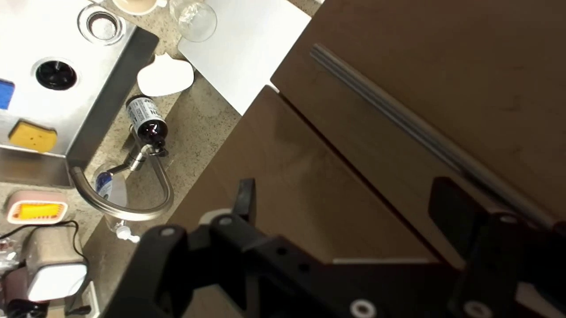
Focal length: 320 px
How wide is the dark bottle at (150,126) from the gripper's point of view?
It's about 0.071 m across.
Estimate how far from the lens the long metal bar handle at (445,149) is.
It's 0.178 m away.
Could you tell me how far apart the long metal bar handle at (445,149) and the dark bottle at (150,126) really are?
Around 0.744 m, point to point.
